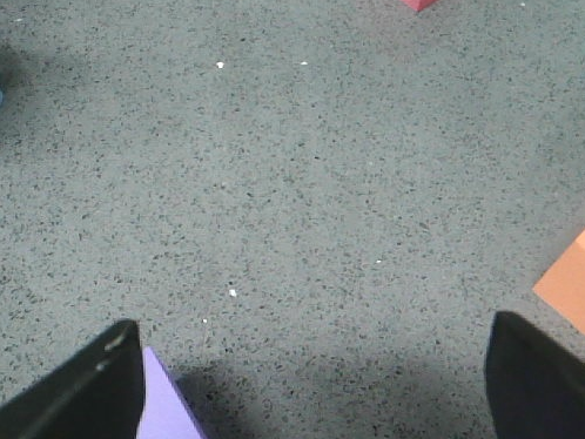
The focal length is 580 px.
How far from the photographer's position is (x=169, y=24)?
419mm

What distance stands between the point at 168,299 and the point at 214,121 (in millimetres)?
123

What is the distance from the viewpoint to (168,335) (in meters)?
0.310

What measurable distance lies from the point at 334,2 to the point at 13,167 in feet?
0.821

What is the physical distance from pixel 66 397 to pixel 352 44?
0.367 meters

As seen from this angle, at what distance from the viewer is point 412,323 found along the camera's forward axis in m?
0.312

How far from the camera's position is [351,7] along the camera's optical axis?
429 mm

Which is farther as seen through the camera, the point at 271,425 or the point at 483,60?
the point at 483,60

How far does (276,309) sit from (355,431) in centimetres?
7.4

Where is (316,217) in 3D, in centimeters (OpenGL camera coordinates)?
(1.4, 0.1, -34.3)

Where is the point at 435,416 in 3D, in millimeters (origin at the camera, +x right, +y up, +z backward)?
(71, -98, -290)

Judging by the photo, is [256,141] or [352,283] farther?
[256,141]

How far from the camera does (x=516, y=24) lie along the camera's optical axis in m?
0.423

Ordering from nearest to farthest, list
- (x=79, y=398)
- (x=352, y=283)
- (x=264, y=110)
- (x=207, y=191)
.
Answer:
(x=79, y=398) < (x=352, y=283) < (x=207, y=191) < (x=264, y=110)

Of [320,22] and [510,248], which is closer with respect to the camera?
[510,248]

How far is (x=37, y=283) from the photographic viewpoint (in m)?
0.324

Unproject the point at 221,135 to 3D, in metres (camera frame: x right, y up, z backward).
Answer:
(-0.046, 0.054, -0.371)

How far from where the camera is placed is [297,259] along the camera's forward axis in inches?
13.00

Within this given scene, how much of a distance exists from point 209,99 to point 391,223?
0.148 meters

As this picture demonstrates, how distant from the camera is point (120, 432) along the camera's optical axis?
10.2 cm

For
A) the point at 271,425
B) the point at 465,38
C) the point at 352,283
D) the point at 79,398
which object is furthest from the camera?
the point at 465,38

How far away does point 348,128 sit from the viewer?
0.375 meters

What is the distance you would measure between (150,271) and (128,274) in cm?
1.2
